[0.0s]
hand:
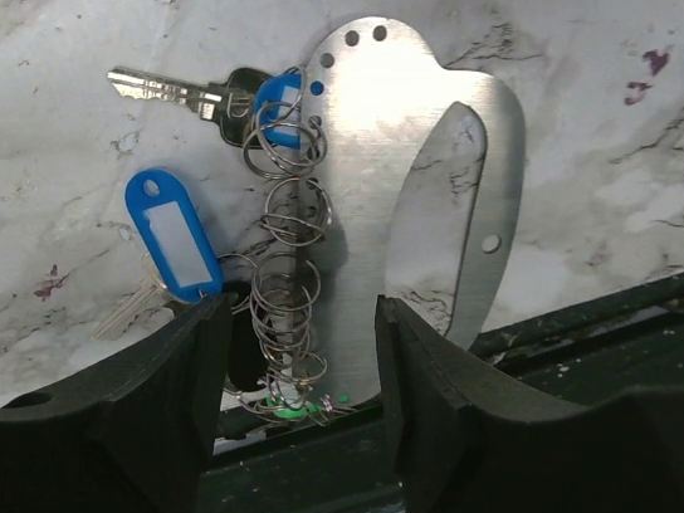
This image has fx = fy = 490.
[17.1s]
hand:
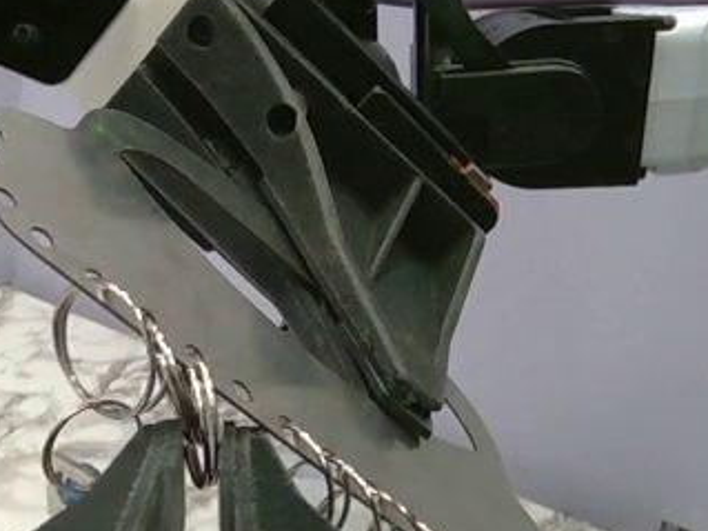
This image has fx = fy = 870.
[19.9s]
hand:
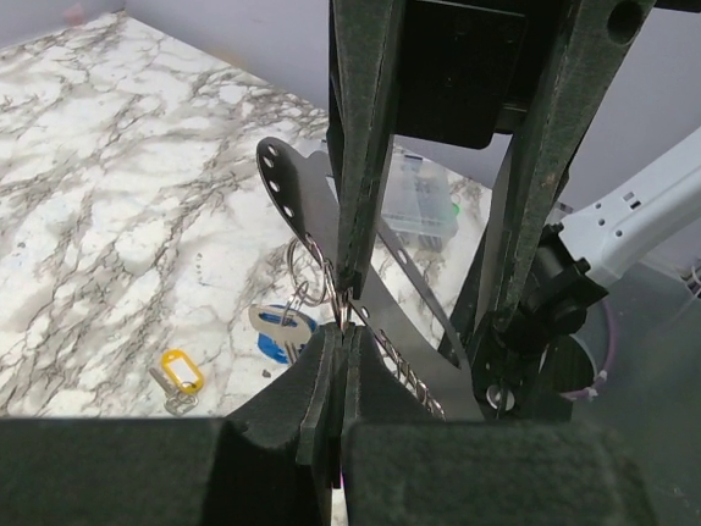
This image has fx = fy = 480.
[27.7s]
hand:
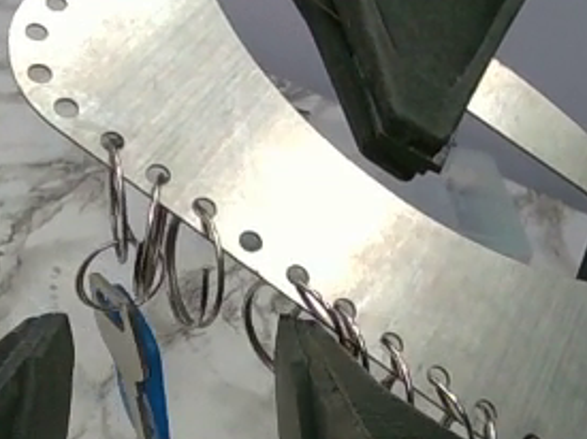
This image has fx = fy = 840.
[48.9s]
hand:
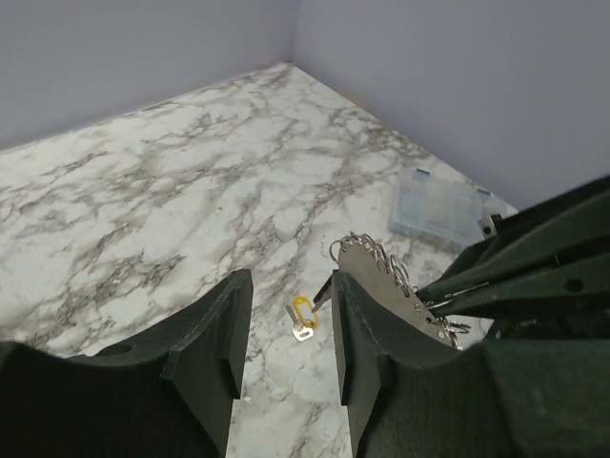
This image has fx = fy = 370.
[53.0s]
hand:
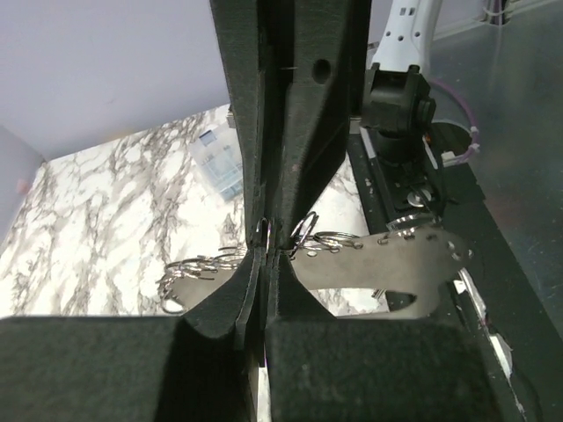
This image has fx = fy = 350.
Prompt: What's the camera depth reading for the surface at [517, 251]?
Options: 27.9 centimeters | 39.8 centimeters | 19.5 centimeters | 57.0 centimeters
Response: 39.8 centimeters

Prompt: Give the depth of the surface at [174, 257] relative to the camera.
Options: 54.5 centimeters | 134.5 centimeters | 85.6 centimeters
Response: 54.5 centimeters

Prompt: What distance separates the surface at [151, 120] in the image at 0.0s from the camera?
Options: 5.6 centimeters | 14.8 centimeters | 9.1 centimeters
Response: 14.8 centimeters

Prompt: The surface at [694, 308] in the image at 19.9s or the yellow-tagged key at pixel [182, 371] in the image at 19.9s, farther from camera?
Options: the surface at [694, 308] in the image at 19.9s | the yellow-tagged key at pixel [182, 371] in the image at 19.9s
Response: the surface at [694, 308] in the image at 19.9s

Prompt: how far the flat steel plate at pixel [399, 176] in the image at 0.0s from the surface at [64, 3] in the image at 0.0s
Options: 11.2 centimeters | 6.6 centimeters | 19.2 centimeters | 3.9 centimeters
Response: 11.2 centimeters

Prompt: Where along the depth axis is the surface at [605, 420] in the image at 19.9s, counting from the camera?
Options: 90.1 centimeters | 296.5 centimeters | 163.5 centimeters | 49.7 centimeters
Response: 49.7 centimeters

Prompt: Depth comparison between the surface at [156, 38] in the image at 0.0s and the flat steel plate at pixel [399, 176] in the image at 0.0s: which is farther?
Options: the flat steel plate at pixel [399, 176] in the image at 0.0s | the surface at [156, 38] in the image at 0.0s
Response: the flat steel plate at pixel [399, 176] in the image at 0.0s

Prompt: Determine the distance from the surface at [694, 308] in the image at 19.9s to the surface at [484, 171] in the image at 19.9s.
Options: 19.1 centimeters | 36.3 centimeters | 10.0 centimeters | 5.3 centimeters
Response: 36.3 centimeters

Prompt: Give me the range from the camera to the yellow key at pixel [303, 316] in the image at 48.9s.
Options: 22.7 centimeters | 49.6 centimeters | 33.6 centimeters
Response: 49.6 centimeters

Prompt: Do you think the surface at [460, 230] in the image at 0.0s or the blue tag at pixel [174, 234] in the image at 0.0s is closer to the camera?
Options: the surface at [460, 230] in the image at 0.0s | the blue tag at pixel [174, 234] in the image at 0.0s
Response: the blue tag at pixel [174, 234] in the image at 0.0s

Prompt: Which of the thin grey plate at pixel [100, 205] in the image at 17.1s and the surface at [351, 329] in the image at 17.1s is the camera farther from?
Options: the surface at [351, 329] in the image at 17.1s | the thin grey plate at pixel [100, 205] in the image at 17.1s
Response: the surface at [351, 329] in the image at 17.1s

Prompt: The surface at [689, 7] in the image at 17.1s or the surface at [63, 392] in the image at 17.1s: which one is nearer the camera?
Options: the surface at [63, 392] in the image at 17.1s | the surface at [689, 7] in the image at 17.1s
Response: the surface at [689, 7] in the image at 17.1s

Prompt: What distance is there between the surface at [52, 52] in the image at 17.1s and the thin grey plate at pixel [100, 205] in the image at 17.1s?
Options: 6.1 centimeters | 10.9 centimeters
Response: 10.9 centimeters

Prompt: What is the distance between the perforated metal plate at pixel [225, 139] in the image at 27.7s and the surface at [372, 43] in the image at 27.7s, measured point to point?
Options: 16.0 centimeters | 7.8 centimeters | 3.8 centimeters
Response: 3.8 centimeters

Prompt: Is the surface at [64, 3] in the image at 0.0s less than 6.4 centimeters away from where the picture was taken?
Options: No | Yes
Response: No

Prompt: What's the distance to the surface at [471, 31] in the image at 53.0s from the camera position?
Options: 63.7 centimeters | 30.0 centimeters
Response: 63.7 centimeters

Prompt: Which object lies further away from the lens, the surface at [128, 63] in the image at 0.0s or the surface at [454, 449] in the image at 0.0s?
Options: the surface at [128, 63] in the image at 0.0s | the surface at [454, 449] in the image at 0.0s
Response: the surface at [128, 63] in the image at 0.0s

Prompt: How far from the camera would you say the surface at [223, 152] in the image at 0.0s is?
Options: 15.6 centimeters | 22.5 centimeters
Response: 15.6 centimeters

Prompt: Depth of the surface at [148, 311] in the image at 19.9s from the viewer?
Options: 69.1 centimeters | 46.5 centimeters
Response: 46.5 centimeters

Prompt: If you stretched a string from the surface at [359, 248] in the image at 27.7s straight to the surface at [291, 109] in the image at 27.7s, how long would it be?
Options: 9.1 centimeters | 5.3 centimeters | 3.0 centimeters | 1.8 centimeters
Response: 3.0 centimeters

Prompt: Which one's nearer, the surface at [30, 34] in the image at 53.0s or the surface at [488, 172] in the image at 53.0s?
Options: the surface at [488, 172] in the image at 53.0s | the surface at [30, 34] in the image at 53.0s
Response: the surface at [488, 172] in the image at 53.0s

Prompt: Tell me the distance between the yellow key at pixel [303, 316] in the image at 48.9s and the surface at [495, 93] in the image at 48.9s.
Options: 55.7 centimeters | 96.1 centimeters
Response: 55.7 centimeters

